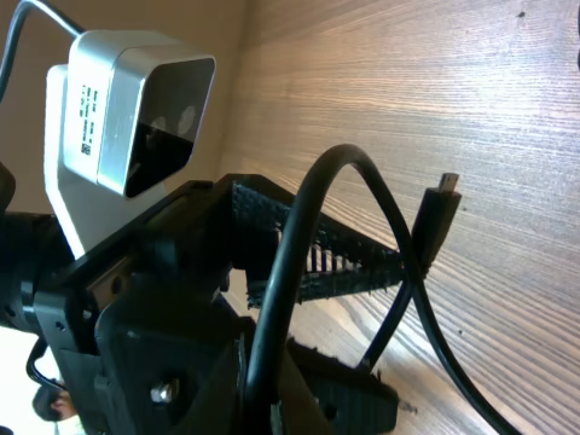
distance from camera to the point at (400, 364): 42.6cm
depth at the point at (219, 407): 6.1cm
lens-to-point at (206, 305) distance: 11.0cm
lens-to-point at (131, 254) distance: 13.2cm
direct distance the point at (405, 104)–the point at (219, 407): 43.5cm
